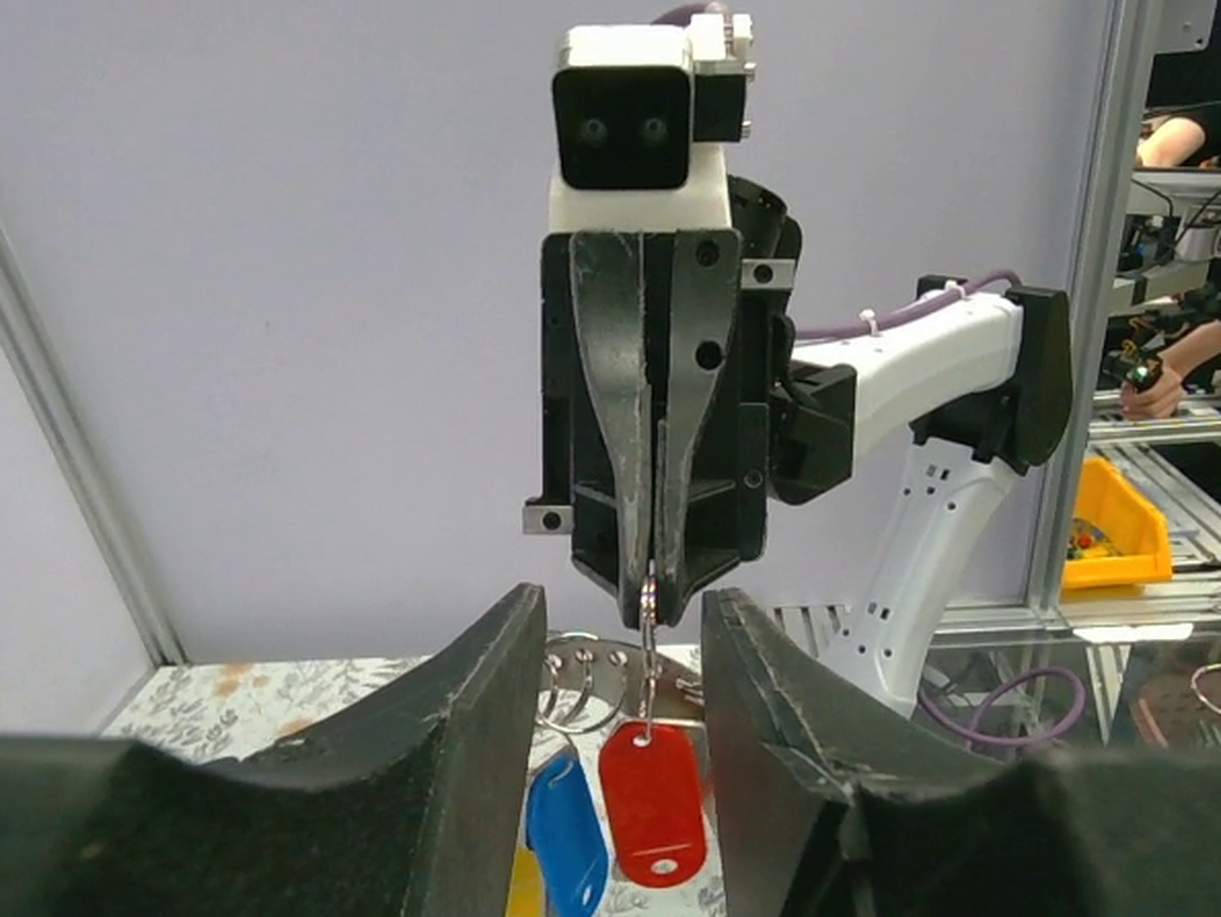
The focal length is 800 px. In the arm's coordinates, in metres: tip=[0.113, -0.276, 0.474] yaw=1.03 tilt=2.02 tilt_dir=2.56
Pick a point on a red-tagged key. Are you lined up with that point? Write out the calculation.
Red-tagged key: pixel (648, 780)
Going straight down, the gripper lands at: (637, 764)
Error right in the picture: about 0.002 m
Error up in the picture: about -0.001 m
Picture right, in the arm's axes = (cos(yaw), sin(yaw)) = (cos(1.03), sin(1.03)) = (0.515, 0.857)
Picture up, in the arm's axes = (-sin(yaw), cos(yaw)) = (-0.857, 0.515)
Move = error right * picture right + error up * picture up = 0.002 * (0.515, 0.857) + (-0.001) * (-0.857, 0.515) = (0.002, 0.001) m
New position = tip + move = (0.113, -0.276) + (0.002, 0.001) = (0.115, -0.275) m
Length of the move = sqrt(0.002^2 + 0.001^2) = 0.002 m
Lined up (within 0.02 m)? 0.002 < 0.02, so yes
